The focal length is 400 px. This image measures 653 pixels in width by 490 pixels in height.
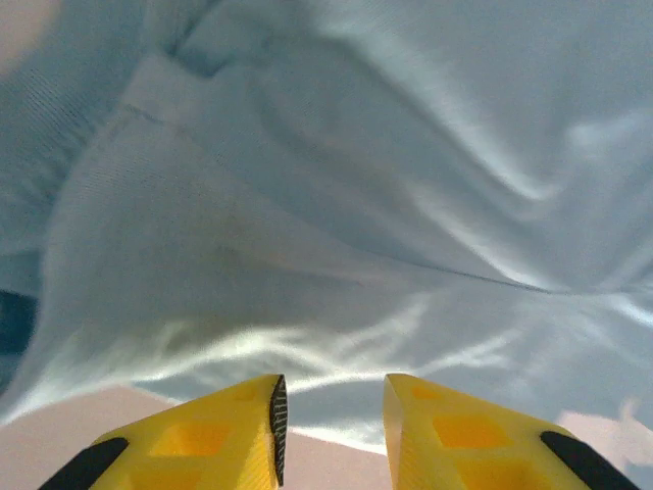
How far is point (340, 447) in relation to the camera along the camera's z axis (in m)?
0.179

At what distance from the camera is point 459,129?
125mm

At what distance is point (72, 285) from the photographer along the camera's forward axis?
0.363 ft

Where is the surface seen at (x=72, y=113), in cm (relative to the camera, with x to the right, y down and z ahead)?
(-6.6, -3.4, 10.3)

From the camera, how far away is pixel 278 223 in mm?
127

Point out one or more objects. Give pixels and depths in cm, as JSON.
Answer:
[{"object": "rumpled cloth", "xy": [357, 204], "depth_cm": 12.9}]

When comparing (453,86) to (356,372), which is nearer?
(453,86)

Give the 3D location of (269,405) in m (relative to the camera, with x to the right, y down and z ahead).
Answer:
(-0.011, 0.031, 0.076)

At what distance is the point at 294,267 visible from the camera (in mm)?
134

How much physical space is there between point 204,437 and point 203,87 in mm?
84

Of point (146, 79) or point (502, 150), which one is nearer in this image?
point (146, 79)

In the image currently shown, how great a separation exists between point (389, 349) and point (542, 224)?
7.4 cm

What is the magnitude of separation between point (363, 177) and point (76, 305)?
0.091m

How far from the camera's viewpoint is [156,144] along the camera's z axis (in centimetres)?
10.9

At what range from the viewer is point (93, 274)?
0.113 meters

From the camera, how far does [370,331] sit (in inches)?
5.99

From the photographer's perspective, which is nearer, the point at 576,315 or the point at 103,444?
the point at 103,444

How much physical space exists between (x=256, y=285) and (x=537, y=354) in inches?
5.05
